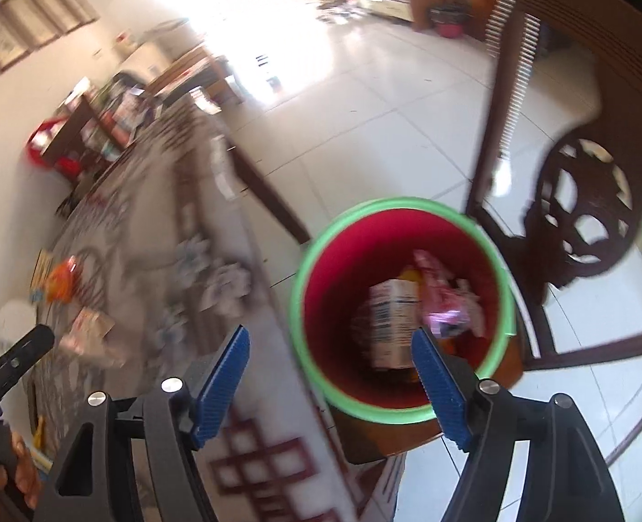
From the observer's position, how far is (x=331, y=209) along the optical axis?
117.3 centimetres

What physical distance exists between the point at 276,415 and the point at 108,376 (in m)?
0.281

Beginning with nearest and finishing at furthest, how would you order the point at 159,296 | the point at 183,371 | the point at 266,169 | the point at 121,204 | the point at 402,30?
the point at 183,371 < the point at 159,296 < the point at 121,204 < the point at 266,169 < the point at 402,30

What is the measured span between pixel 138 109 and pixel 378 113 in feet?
5.009

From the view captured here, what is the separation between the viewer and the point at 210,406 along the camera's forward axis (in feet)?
0.238

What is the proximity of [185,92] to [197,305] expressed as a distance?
6.996ft

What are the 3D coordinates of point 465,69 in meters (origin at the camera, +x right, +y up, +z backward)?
(0.889, 1.191, -1.272)

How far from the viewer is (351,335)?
419 millimetres

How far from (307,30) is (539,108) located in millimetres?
2369

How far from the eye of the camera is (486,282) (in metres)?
0.290

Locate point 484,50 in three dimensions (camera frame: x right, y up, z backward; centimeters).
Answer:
(113.9, 148.8, -129.7)

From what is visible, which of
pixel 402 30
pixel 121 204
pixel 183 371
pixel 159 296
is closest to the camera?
pixel 183 371

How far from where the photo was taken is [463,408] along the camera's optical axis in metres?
0.064

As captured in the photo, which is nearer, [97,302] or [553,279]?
[553,279]

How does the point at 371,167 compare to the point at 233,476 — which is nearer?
the point at 233,476

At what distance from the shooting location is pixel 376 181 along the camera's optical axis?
3.793ft

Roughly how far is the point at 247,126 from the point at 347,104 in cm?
69.6

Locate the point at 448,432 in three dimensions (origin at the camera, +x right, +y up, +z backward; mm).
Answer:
(38, -53, -68)

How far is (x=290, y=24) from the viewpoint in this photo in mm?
2452

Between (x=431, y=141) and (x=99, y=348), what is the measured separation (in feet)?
4.457

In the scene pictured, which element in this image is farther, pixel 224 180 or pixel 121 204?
pixel 121 204

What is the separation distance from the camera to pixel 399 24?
1.737 m

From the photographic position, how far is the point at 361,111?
1.373 metres
